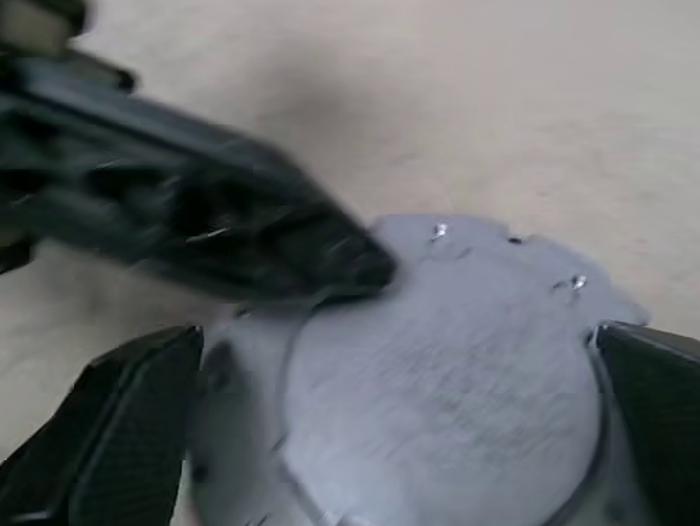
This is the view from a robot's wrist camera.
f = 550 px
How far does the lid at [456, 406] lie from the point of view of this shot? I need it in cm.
9.1
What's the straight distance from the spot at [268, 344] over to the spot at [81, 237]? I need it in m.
0.037
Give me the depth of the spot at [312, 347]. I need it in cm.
9.8
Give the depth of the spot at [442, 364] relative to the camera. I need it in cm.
9.6
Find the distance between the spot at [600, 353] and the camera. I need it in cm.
9.7
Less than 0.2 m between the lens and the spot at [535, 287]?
yes
